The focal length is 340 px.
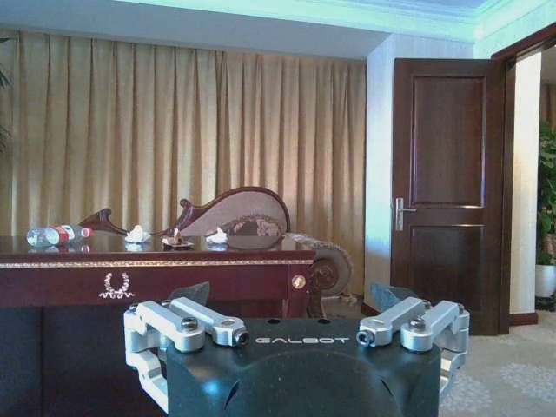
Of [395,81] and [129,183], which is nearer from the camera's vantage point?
[395,81]

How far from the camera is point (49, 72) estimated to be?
2875mm

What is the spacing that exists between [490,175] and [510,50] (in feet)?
2.86

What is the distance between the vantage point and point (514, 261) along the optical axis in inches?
101.96

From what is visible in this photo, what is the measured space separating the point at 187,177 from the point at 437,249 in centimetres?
215.9

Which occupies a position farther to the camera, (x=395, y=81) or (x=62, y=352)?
(x=395, y=81)

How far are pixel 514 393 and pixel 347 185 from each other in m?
2.15

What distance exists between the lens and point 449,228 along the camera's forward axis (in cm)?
244.9

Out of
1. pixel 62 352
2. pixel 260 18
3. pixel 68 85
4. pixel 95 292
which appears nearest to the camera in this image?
pixel 95 292

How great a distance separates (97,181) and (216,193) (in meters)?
1.04

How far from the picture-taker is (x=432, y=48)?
2.62 m

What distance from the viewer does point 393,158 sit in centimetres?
247.6

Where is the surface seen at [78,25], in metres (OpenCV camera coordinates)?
(-1.506, -1.428, 2.594)

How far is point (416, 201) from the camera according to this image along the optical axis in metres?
2.46

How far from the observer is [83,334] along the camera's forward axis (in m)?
1.34

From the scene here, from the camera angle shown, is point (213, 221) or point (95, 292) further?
point (213, 221)

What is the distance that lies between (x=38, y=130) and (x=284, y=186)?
86.51 inches

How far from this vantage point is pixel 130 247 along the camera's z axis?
3.495 feet

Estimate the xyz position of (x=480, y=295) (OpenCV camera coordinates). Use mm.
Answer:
(1506, 622, 2456)

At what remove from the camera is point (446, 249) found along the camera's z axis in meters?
2.45

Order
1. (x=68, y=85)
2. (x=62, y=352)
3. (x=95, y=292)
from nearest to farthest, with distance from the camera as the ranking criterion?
(x=95, y=292) → (x=62, y=352) → (x=68, y=85)

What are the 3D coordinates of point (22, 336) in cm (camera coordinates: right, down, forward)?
(-97.2, 48.7, 129.8)

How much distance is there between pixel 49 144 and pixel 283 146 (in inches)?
81.21
